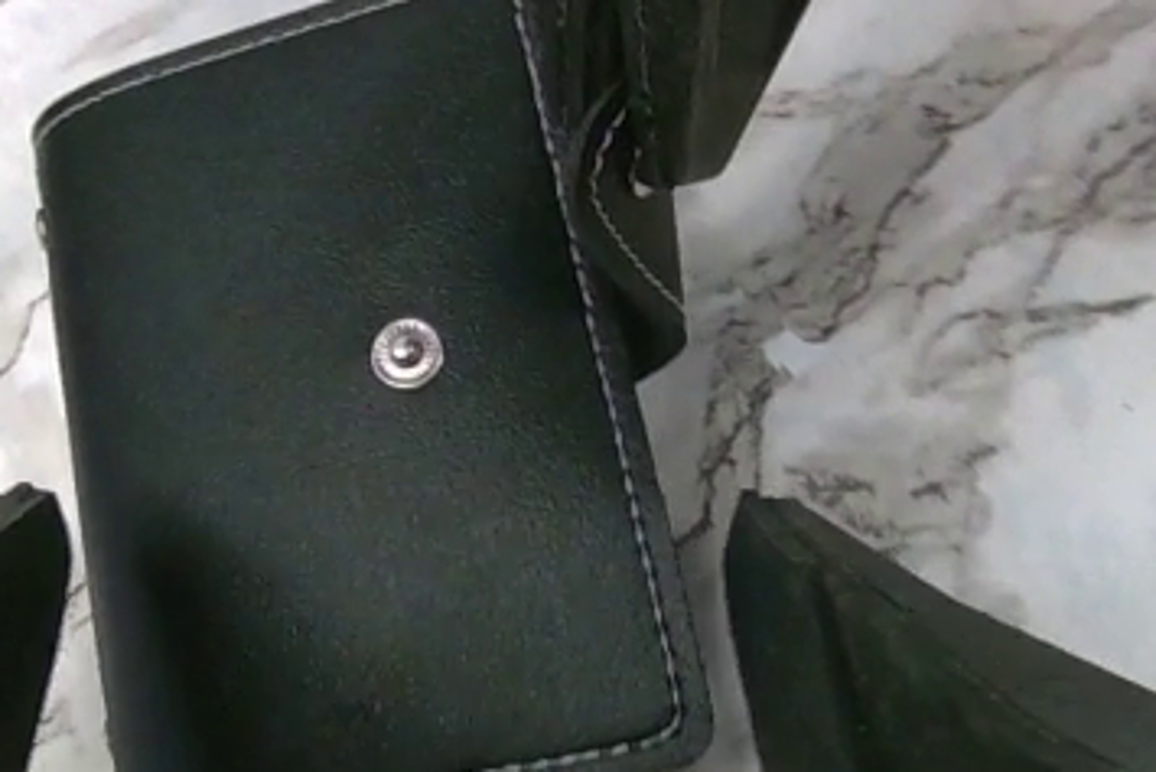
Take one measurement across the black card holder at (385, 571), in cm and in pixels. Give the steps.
Real size ≈ 7.1 cm
Edges: (75, 463), (624, 353)
Size in the image = √((624 − 75)² + (463 − 353)²) = 560 px
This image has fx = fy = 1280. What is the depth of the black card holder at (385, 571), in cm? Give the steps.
Distance from the camera = focal length × real size ÷ size in the image = 1280 × 7.1 ÷ 560 = 16.2 cm
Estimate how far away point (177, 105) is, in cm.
17.5
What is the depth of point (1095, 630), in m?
0.161
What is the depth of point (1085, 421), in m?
0.169
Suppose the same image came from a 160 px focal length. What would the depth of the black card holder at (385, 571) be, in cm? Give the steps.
Distance from the camera = focal length × real size ÷ size in the image = 160 × 7.1 ÷ 560 = 2.0 cm
